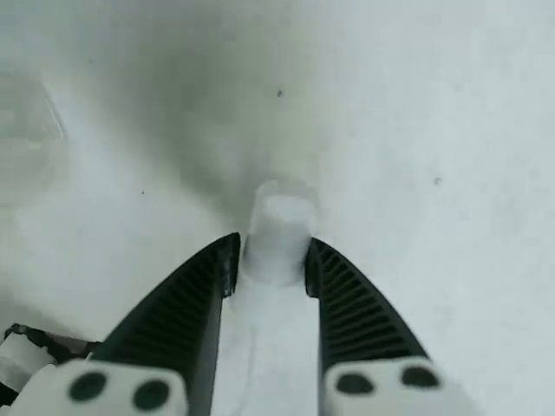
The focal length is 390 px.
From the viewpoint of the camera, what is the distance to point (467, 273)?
0.13m

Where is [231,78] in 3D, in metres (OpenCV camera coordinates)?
(-0.015, -0.036, 0.108)

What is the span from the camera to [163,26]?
100 millimetres

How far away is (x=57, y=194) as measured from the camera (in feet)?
0.50

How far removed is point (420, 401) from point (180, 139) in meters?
0.09

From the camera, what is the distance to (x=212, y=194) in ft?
0.43

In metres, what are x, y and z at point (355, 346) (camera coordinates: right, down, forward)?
(0.016, 0.031, 0.089)

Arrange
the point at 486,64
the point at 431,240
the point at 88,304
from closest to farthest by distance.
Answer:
the point at 486,64 → the point at 431,240 → the point at 88,304

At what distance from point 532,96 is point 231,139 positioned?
79 mm

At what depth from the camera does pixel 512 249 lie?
12.3 cm

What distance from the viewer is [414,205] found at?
0.396 ft

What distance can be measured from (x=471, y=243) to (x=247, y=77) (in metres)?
0.09

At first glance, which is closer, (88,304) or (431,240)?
(431,240)

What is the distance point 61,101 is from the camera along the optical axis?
125mm

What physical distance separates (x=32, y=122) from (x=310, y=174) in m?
0.10

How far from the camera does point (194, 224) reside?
0.467ft

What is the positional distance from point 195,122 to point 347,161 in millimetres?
46

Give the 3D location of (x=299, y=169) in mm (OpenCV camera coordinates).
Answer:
(5, -12, 121)

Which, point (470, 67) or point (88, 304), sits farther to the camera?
point (88, 304)

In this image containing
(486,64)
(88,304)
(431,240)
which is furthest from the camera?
(88,304)

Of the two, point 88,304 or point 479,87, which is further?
point 88,304

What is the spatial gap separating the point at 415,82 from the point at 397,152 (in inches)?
0.79

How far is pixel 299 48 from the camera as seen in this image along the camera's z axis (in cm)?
9.8
